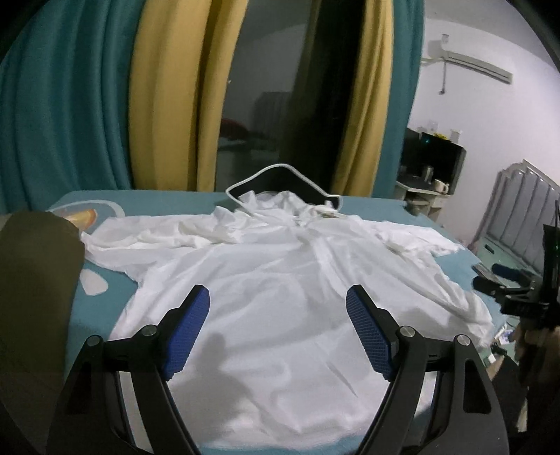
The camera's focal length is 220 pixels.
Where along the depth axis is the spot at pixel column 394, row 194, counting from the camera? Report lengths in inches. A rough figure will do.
48 in.

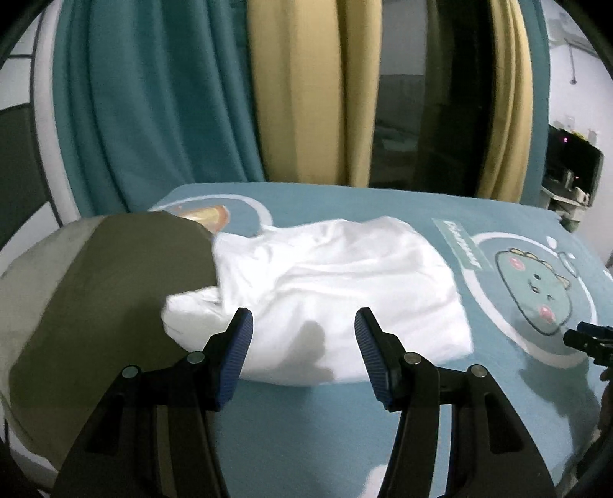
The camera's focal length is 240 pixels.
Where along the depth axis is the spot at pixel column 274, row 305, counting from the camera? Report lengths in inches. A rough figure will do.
7 in.

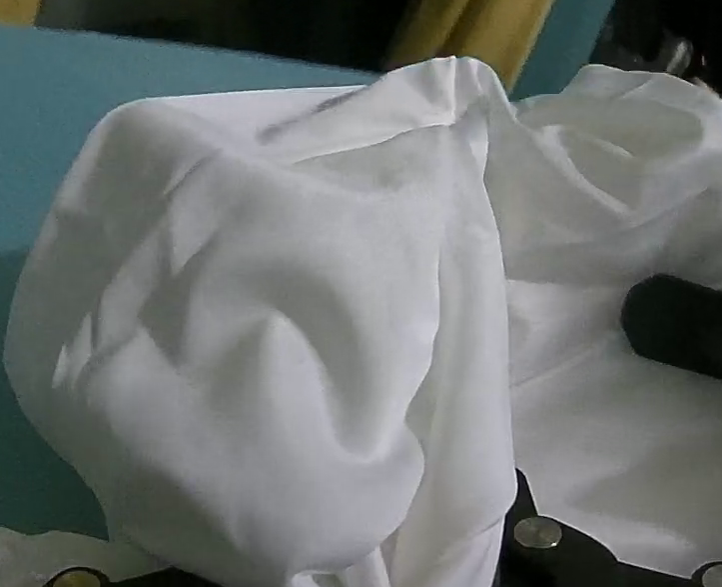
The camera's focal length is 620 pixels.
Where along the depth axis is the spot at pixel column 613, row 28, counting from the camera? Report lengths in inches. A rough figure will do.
61 in.

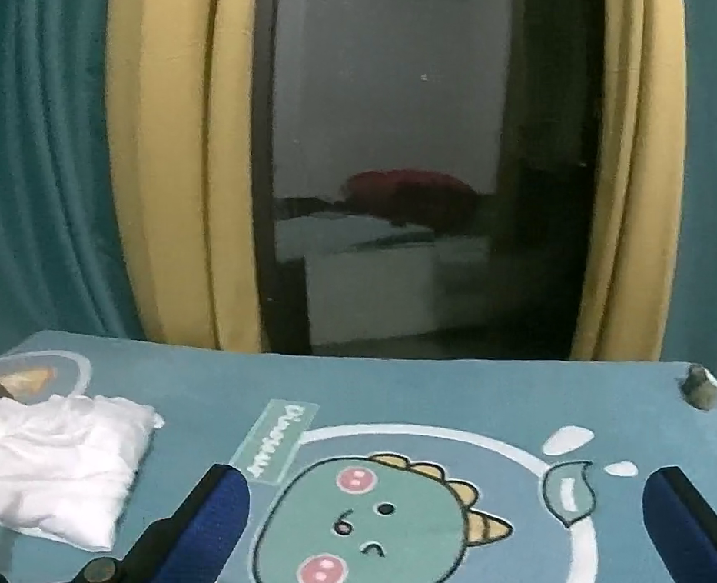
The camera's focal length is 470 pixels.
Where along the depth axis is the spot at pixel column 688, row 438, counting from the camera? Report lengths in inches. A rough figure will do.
17 in.

